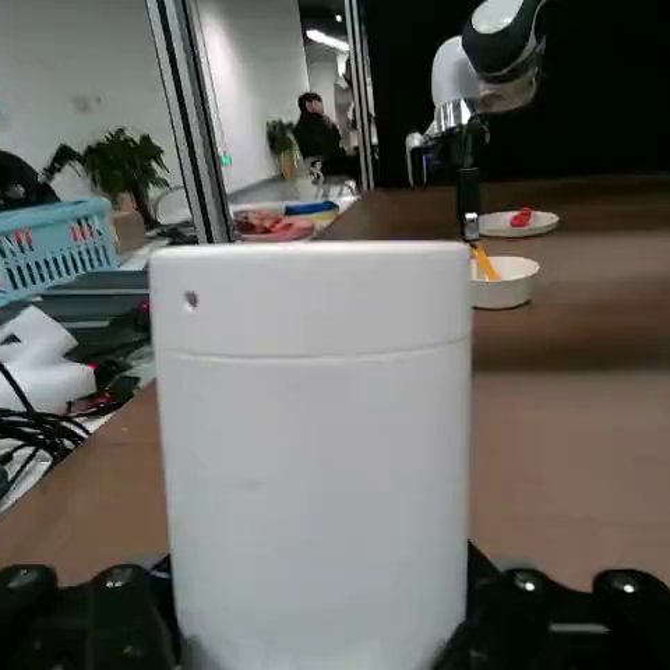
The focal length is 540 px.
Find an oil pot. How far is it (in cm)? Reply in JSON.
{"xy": [313, 447], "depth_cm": 8.3}
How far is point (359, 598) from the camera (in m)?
0.09
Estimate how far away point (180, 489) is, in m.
0.10
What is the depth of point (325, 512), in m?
0.09
